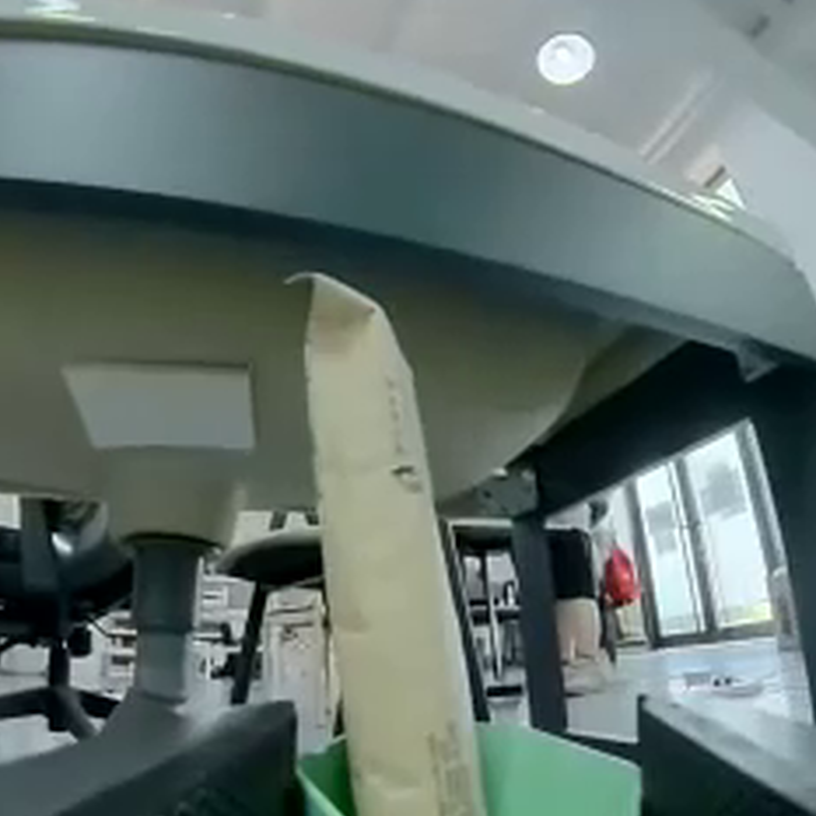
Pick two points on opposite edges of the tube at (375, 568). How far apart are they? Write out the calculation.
Real size ≈ 2.6 cm
Opposite edges: (326, 577), (443, 558)
Size in the image = √((443 - 326)² + (577 - 558)²) = 119 px
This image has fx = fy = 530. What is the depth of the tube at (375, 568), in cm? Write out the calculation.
Depth = focal length · real size / size in the image = 530 · 2.6 / 119 = 11.6 cm
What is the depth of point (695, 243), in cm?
24.3
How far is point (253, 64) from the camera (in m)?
0.163
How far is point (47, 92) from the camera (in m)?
0.126
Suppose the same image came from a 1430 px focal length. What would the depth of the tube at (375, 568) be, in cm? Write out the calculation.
Depth = focal length · real size / size in the image = 1430 · 2.6 / 119 = 31.2 cm
